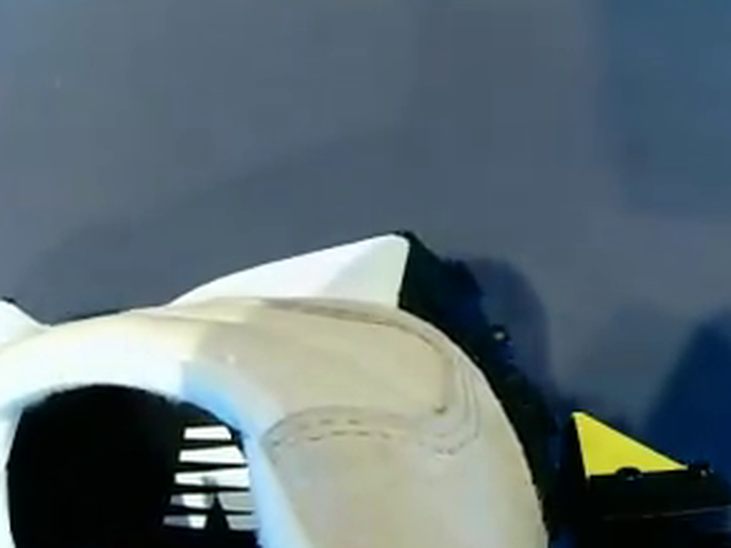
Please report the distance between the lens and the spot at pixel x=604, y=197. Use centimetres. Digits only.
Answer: 22.1
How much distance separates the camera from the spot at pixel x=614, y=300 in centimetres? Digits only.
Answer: 21.7
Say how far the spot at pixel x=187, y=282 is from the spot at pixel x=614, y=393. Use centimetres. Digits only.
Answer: 19.7
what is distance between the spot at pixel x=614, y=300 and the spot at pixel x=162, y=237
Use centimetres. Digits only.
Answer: 20.8
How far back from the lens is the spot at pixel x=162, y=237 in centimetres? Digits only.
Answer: 23.5
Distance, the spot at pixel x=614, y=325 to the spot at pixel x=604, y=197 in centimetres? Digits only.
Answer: 5.9
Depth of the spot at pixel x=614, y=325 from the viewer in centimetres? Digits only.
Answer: 21.6
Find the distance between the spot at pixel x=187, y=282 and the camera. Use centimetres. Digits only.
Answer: 23.2
